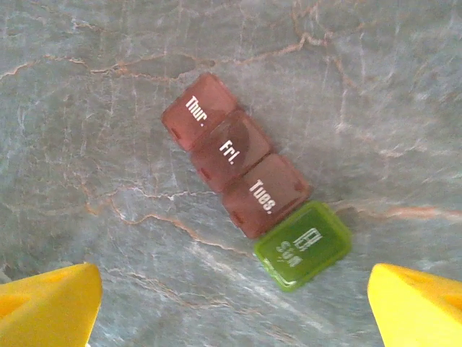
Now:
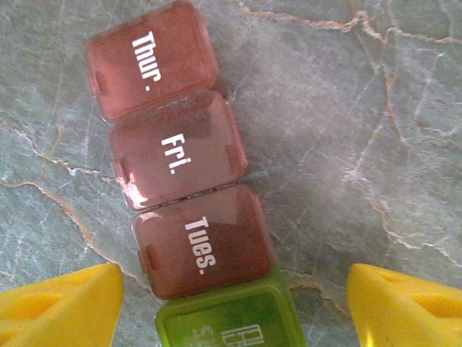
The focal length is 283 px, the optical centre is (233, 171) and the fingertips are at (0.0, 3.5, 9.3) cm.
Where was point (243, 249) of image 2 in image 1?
[288, 190]
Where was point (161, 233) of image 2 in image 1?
[238, 199]
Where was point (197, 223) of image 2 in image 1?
[256, 185]
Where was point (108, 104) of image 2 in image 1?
[184, 142]
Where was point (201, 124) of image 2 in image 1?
[238, 131]
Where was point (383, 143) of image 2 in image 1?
[351, 99]
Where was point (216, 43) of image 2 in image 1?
[229, 86]
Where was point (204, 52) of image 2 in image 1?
[224, 94]
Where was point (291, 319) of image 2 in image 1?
[332, 218]
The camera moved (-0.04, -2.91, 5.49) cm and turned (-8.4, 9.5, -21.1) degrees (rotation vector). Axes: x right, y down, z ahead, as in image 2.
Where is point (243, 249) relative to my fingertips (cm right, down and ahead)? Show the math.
Match in image 1: (288, 190)
Lens distortion: small
Without the rotation = (288, 190) rotated by (8.4, -9.5, 21.1) degrees = (238, 159)
Parallax in y = 159 − 249 = -90 px
Pixels from centre = 159 − 171 = -12 px
Depth = (focal length × move down − pixels from centre × move ahead) / parallax = (283 × (-2.91) − (-12) × 5.49) / (-90) = (-823.53 − (-65.88)) / (-90) = -757.65 / (-90) = 8.4 cm
Right of the camera = (x − centre x) × depth / focal length = (243 − 233) × 8.4 / 283 = 0.3 cm
Down from the camera = (y − centre y) × depth / focal length = (249 − 171) × 8.4 / 283 = 2.3 cm
Offset = (right, down, depth) − fingertips = (0.3, 2.3, 8.4) − (0.0, 3.5, 9.3) = (0.3, -1.2, -0.9) cm
Would closing now pinch that exact spot? maybe
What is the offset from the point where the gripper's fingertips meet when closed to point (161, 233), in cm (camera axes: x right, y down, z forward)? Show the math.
Match in image 1: (238, 199)
Lens distortion: small
Without the rotation = (238, 199) rotated by (8.4, -9.5, 21.1) degrees = (189, 150)
Parallax in y = 150 − 233 = -83 px
Pixels from centre = 150 − 171 = -21 px
Depth = (focal length × move down − pixels from centre × move ahead) / parallax = (283 × (-2.91) − (-21) × 5.49) / (-83) = (-823.53 − (-115.29)) / (-83) = -708.24 / (-83) = 8.5 cm
Right of the camera = (x − centre x) × depth / focal length = (161 − 233) × 8.5 / 283 = -2.2 cm
Down from the camera = (y − centre y) × depth / focal length = (233 − 171) × 8.5 / 283 = 1.9 cm
Offset = (right, down, depth) − fingertips = (-2.2, 1.9, 8.5) − (0.0, 3.5, 9.3) = (-2.2, -1.6, -0.8) cm
Would closing now pinch that exact spot? no
